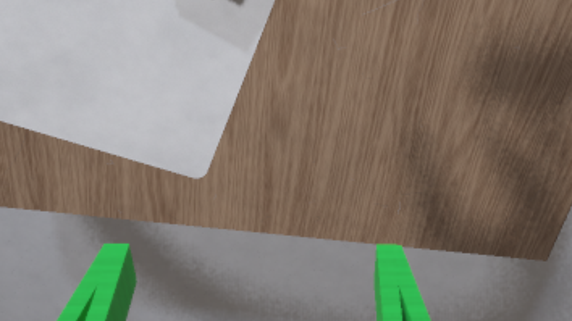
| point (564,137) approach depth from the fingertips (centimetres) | 33.3 |
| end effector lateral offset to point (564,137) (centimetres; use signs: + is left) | -18.4 |
